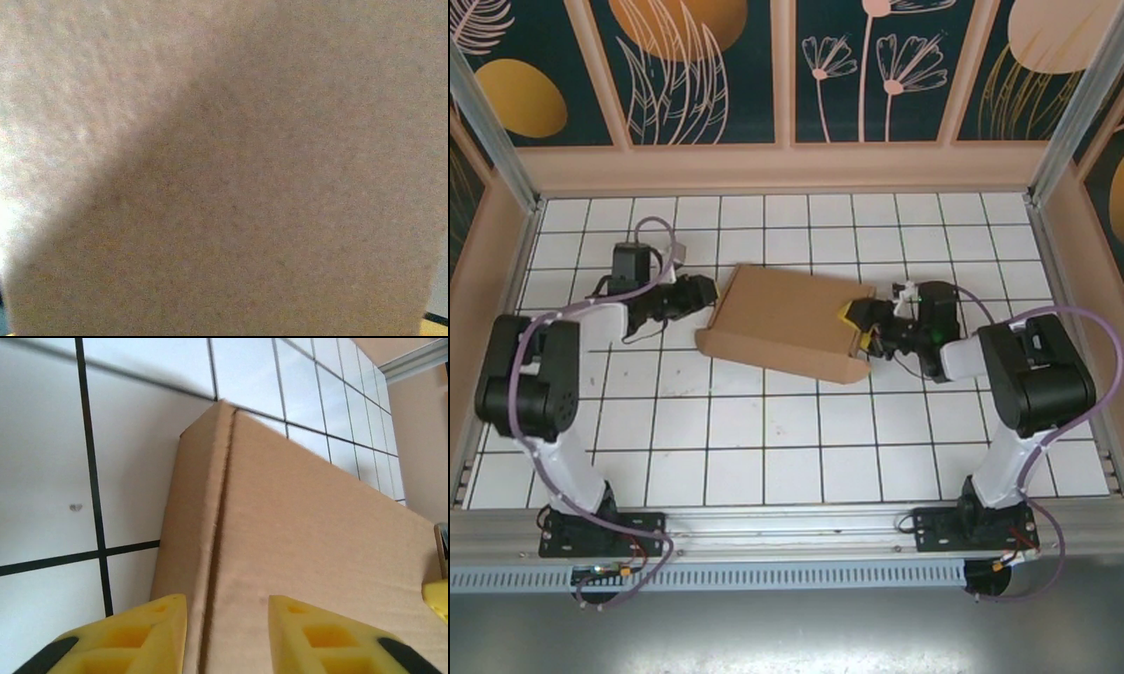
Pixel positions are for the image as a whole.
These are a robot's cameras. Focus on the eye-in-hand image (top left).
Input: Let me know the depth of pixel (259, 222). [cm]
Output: 5.0 cm
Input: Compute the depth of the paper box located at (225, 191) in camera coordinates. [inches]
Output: 1.9 in
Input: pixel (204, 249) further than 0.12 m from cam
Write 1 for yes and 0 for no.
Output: 0
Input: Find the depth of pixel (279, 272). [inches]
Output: 2.1 in
